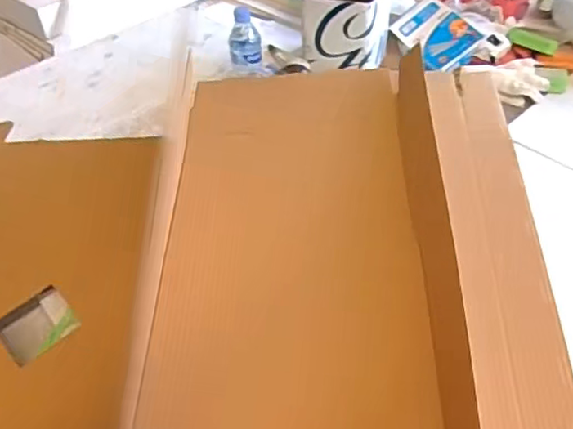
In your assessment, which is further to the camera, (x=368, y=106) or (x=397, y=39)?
(x=397, y=39)

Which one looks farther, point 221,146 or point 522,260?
point 221,146

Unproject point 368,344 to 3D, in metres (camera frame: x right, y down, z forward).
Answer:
(0.115, 0.182, 0.827)

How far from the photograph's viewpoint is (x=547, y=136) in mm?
1112

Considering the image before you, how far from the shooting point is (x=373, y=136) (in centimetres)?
90.4

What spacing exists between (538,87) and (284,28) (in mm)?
605

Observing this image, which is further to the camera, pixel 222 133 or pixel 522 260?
pixel 222 133

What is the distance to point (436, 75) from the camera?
3.118 feet

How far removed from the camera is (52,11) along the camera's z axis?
7.227ft

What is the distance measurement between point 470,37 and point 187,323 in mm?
871

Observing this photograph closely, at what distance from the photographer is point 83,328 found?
0.96m

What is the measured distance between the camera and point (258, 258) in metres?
0.83

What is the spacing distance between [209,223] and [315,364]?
0.24 metres

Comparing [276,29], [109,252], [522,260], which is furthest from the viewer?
[276,29]

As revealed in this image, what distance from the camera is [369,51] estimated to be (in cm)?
122.4

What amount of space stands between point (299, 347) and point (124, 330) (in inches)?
13.05

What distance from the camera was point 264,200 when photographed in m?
0.85

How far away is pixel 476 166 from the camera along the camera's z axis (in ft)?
2.56

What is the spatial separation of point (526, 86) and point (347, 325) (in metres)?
0.69

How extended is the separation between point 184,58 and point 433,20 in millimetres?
559

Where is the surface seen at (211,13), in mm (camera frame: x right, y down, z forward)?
(-183, -494, 1486)

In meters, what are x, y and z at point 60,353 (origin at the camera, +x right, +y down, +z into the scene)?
(-0.344, 0.213, 0.935)

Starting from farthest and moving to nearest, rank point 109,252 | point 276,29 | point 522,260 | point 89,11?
point 89,11, point 276,29, point 109,252, point 522,260
